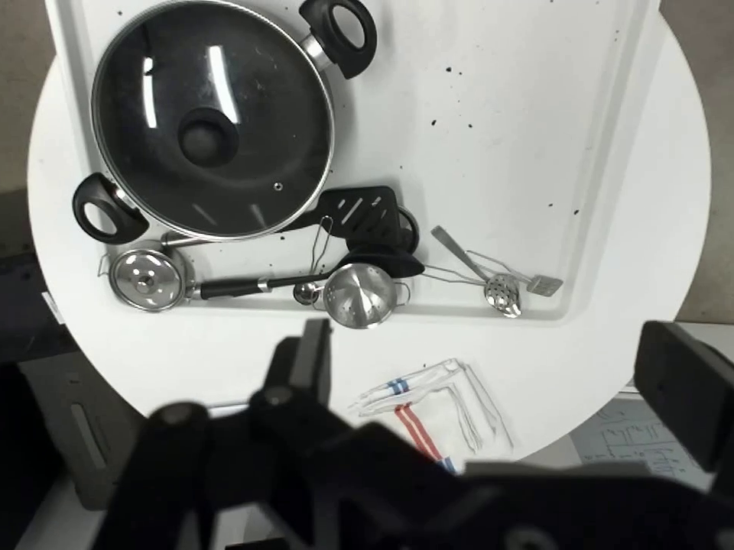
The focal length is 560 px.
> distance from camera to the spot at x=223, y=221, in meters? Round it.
Approximately 0.64 m.
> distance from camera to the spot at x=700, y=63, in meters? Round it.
Approximately 1.26 m.
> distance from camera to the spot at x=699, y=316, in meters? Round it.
Approximately 1.60 m.
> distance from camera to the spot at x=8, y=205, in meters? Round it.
Approximately 1.34 m.
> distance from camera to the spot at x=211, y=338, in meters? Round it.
Approximately 0.84 m.
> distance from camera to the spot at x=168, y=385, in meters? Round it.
Approximately 0.89 m.
